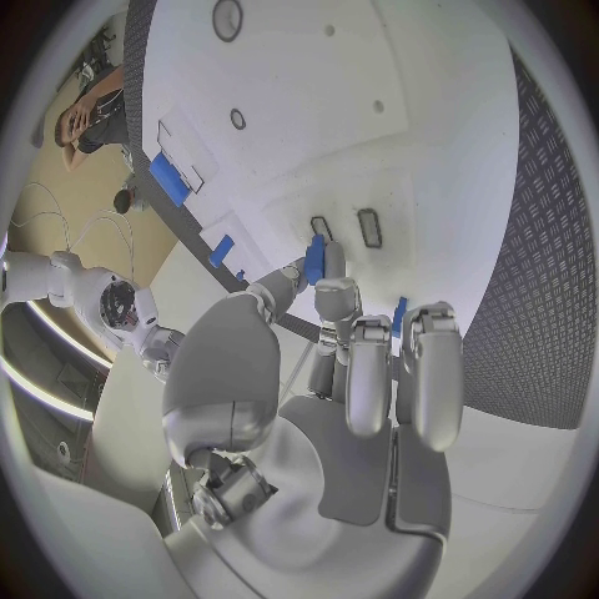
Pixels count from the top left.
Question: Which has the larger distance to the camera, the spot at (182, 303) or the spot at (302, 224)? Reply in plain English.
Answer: The spot at (182, 303) sits farther back.

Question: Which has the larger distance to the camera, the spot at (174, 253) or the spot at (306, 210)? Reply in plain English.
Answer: The spot at (174, 253) sits farther back.

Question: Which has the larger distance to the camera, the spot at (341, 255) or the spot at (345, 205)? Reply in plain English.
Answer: The spot at (341, 255) sits farther back.

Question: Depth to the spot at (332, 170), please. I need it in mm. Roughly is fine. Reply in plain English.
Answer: 84 mm, roughly.

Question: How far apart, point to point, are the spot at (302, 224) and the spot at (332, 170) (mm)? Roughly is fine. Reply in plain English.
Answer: Just about 49 mm.

